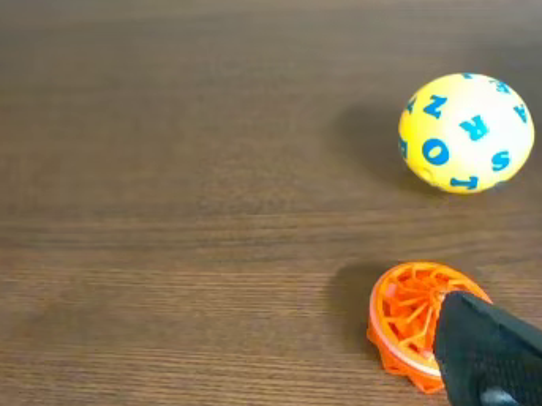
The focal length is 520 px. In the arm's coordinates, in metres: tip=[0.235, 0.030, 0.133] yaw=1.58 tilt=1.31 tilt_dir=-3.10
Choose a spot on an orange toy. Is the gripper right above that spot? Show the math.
Orange toy: pixel (414, 283)
Where the gripper would land: below the picture
Gap right in the picture ≈ 0.084 m
Gap up in the picture ≈ 0.079 m
Picture right, in the arm's axes = (cos(yaw), sin(yaw)) = (cos(1.58), sin(1.58)) = (-0.009, 1.000)
Picture up, in the arm's axes = (-sin(yaw), cos(yaw)) = (-1.000, -0.009)
Move = gap right × picture right + gap up × picture up = 0.084 × (-0.009, 1.000) + 0.079 × (-1.000, -0.009) = (-0.080, 0.083) m
Goal = tip + move = (0.235, 0.030) + (-0.080, 0.083) = (0.155, 0.113) m
Length of the move = √((-0.080)² + 0.083²) = 0.115 m
Lined up (within 0.02 m)? 0.115 ≥ 0.02, so no
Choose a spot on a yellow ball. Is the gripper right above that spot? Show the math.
Yellow ball: pixel (465, 122)
Where the gripper would land: below the picture
Gap right in the picture ≈ 0.124 m
Gap up in the picture ≈ 0.147 m
Picture right, in the arm's axes = (cos(yaw), sin(yaw)) = (cos(1.58), sin(1.58)) = (-0.009, 1.000)
Picture up, in the arm's axes = (-sin(yaw), cos(yaw)) = (-1.000, -0.009)
Move = gap right × picture right + gap up × picture up = 0.124 × (-0.009, 1.000) + 0.147 × (-1.000, -0.009) = (-0.148, 0.123) m
Goal = tip + move = (0.235, 0.030) + (-0.148, 0.123) = (0.087, 0.153) m
Length of the move = √((-0.148)² + 0.123²) = 0.192 m
Lined up (within 0.02 m)? 0.192 ≥ 0.02, so no
